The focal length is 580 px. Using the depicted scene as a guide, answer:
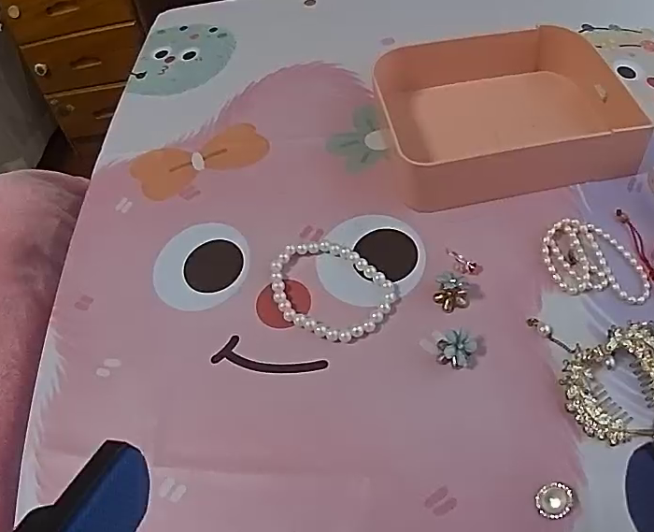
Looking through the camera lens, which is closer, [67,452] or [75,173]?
[67,452]

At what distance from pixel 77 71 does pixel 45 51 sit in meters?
0.094

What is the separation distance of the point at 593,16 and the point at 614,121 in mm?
186

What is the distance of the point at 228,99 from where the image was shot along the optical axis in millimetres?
474

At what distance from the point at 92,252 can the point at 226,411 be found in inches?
6.62

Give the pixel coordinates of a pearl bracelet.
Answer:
(332, 291)

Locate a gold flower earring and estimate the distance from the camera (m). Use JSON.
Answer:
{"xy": [453, 295], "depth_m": 0.338}

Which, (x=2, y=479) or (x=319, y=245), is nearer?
(x=319, y=245)

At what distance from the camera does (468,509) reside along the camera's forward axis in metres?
0.270

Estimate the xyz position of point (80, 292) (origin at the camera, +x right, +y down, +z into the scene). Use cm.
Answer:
(-17.5, 1.8, 38.2)

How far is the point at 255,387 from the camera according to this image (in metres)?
0.326

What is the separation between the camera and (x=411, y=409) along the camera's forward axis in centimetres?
30.5

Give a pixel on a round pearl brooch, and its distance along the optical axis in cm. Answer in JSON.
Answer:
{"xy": [557, 501], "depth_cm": 26.3}

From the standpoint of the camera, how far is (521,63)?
1.426ft

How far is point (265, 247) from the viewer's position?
0.381 meters

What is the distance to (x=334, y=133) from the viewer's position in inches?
17.01

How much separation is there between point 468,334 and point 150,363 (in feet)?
0.636

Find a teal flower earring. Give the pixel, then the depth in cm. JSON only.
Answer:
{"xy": [458, 349], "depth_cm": 31.1}

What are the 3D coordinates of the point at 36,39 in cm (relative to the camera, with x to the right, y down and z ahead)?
(-67.3, -50.7, 112.1)

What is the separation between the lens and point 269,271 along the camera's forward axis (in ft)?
1.209

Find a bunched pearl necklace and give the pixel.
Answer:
(592,263)

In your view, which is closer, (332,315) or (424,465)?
(424,465)

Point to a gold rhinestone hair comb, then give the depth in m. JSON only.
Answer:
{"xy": [620, 384], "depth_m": 0.292}
